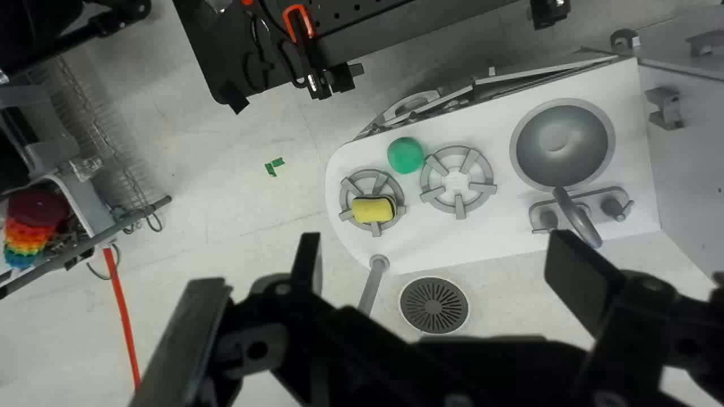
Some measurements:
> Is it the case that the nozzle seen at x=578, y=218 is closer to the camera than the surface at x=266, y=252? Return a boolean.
True
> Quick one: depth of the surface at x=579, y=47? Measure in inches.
42.3 inches
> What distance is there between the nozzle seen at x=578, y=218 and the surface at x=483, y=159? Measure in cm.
18.6 centimeters
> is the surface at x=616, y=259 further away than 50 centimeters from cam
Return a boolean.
True
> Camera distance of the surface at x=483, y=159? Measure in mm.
759 millimeters
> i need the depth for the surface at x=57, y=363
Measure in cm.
217.2 centimeters
